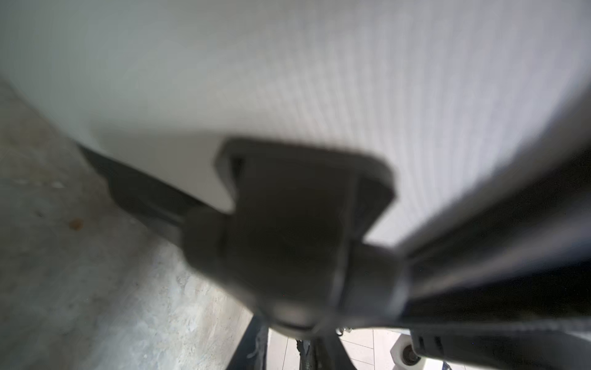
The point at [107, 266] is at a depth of seven centimetres.
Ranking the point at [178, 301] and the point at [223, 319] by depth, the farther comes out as the point at [223, 319].
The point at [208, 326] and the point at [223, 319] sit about three centimetres from each other.
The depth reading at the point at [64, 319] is six centimetres.
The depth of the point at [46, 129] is five centimetres.
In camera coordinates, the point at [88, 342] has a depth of seven centimetres.
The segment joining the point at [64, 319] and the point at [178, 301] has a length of six centimetres.
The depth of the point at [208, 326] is sixteen centimetres.
